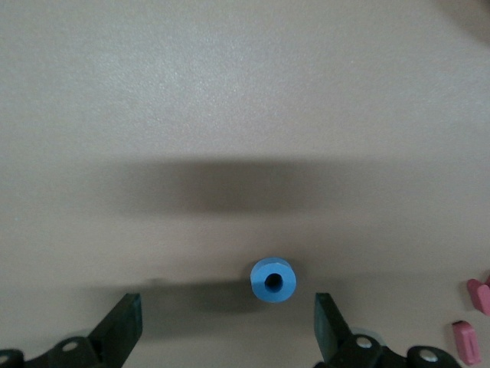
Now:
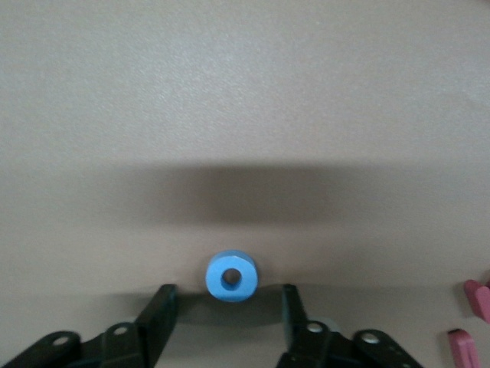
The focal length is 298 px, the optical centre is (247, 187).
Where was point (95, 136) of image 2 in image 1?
[151, 156]
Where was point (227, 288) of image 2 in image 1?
[266, 289]
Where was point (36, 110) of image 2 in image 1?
[98, 133]
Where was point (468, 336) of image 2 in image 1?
[470, 326]
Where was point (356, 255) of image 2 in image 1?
[377, 259]
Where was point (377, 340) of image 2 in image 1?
on the gripper
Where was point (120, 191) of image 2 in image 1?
[172, 205]
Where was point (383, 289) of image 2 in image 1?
[398, 287]
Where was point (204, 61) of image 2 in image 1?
[250, 91]
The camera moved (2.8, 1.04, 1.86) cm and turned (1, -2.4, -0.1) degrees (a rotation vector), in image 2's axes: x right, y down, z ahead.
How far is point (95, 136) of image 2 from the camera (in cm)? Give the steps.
In image 1: (151, 156)
Lens distortion: small
Corrected for the turn = (151, 156) rotated by (-1, 2.4, 0.1) degrees = (165, 161)
Disparity in x = 165 - 95 = 70 px
Pixels from centre = 165 - 247 = -82 px
Depth = (focal length · move right - pixels from centre · move ahead) / disparity = (298 · 2.8 - (-82) · 1.86) / 70 = (834.4 - (-152.52)) / 70 = 986.92 / 70 = 14.1 cm
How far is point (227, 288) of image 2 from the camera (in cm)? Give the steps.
In image 1: (266, 289)
Lens distortion: small
Corrected for the turn = (266, 289) rotated by (-1, 2.4, 0.1) degrees = (279, 295)
Disparity in x = 279 - 227 = 52 px
Pixels from centre = 279 - 247 = 32 px
Depth = (focal length · move right - pixels from centre · move ahead) / disparity = (298 · 2.8 - 32 · 1.86) / 52 = (834.4 - 59.52) / 52 = 774.88 / 52 = 14.9 cm
